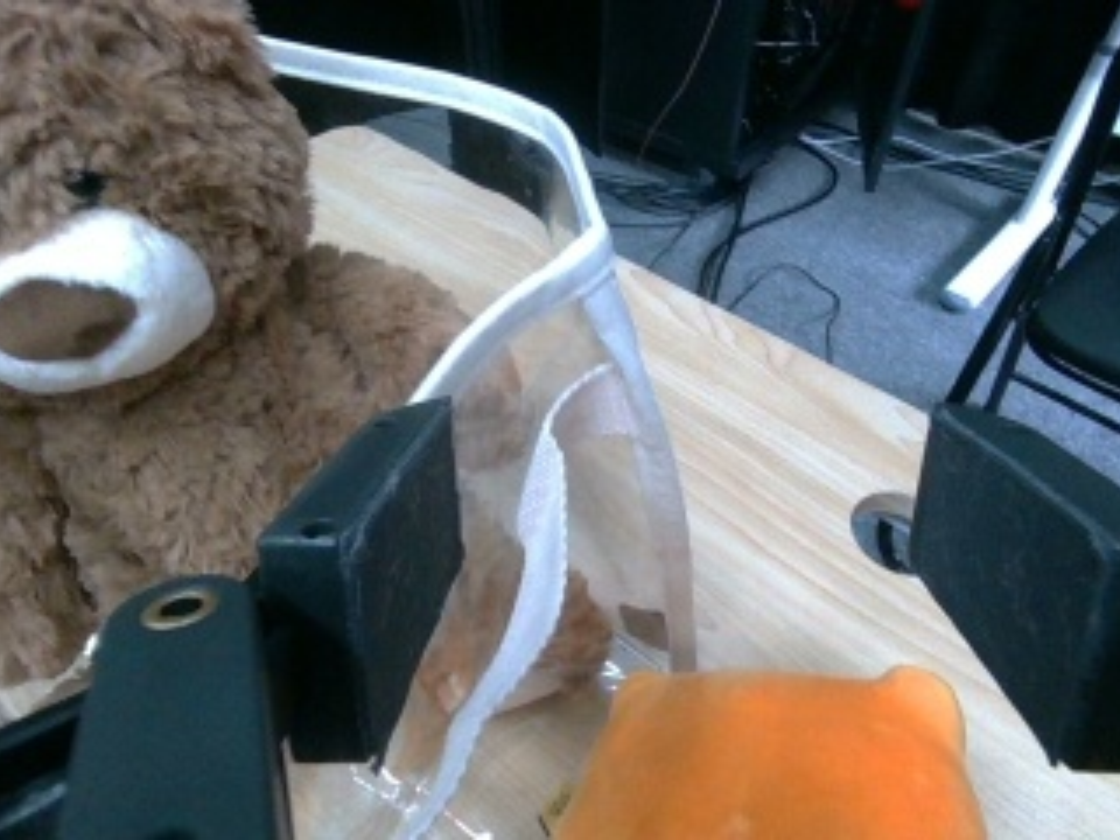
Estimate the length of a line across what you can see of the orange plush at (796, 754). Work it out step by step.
True span ≈ 10.7 cm
Opposite edges: (593, 754), (960, 754)
Span in pixels = 960 - 593 = 367 px
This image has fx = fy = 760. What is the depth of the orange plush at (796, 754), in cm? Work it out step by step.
Depth = focal length × true span / span in pixels = 760 × 10.7 / 367 = 22.2 cm
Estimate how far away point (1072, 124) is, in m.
1.440
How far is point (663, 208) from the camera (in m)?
1.684
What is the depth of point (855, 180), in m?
1.786
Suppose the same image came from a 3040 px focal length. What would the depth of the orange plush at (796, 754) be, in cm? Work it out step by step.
Depth = focal length × true span / span in pixels = 3040 × 10.7 / 367 = 88.6 cm
